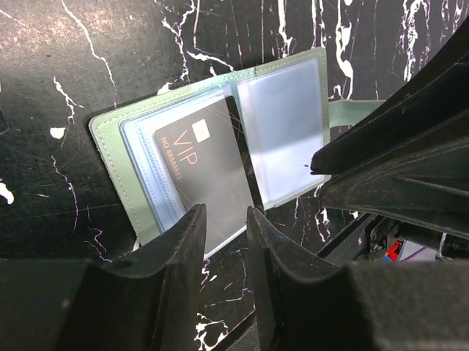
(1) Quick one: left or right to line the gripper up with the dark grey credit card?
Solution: left
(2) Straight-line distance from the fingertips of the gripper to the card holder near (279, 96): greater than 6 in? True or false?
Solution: false
